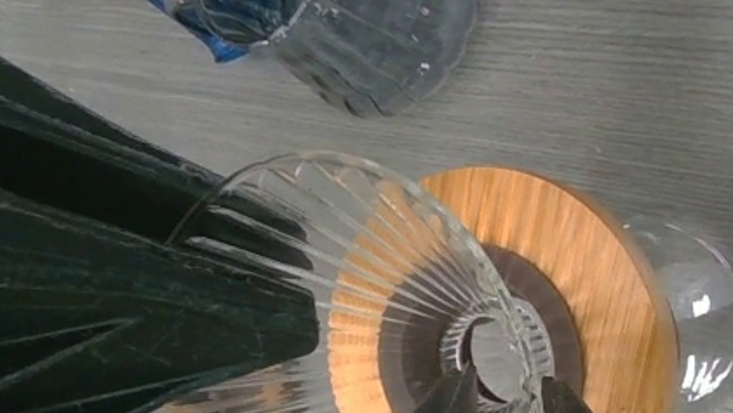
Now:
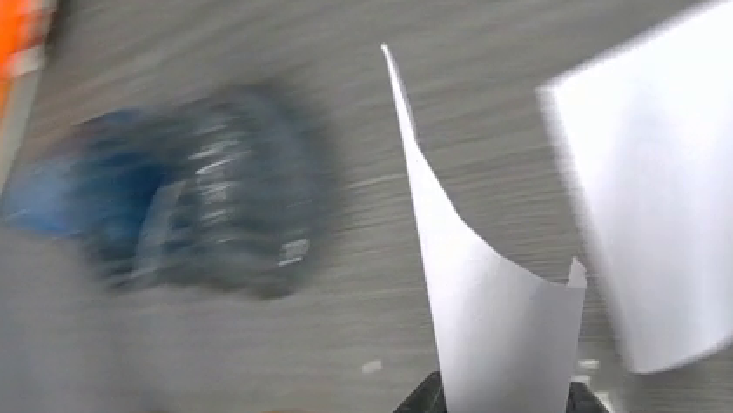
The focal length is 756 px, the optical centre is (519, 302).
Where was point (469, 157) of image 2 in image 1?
[653, 29]
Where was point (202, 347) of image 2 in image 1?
[229, 154]
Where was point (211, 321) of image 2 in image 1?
[251, 128]
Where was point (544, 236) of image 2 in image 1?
[709, 129]
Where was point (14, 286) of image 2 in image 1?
out of view
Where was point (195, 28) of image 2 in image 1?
out of view
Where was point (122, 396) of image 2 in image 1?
hidden
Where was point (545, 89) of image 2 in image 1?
out of view
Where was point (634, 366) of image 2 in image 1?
out of view
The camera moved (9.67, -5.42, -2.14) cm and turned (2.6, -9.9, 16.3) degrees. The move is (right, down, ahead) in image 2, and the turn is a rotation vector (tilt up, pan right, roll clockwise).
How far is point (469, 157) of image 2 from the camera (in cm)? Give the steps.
Match in image 1: (653, 29)
Lens distortion: small
Without the rotation = (653, 29) rotated by (-2.6, 9.9, -16.3) degrees = (707, 12)
Parallax in x = 707 − 469 = 238 px
Pixels from centre = 707 − 519 = 188 px
Depth = (focal length × move right − pixels from centre × move ahead) ÷ parallax = (756 × 9.67 − 188 × (-2.14)) ÷ 238 = (7310.52 − (-402.32)) ÷ 238 = 7712.84 ÷ 238 = 32.4 cm
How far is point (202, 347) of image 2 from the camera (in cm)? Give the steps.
Match in image 1: (229, 154)
Lens distortion: small
Without the rotation = (229, 154) rotated by (-2.6, 9.9, -16.3) degrees = (348, 260)
Parallax in x = 348 − 202 = 146 px
Pixels from centre = 348 − 519 = -171 px
Depth = (focal length × move right − pixels from centre × move ahead) ÷ parallax = (756 × 9.67 − (-171) × (-2.14)) ÷ 146 = (7310.52 − 365.94) ÷ 146 = 6944.58 ÷ 146 = 47.6 cm
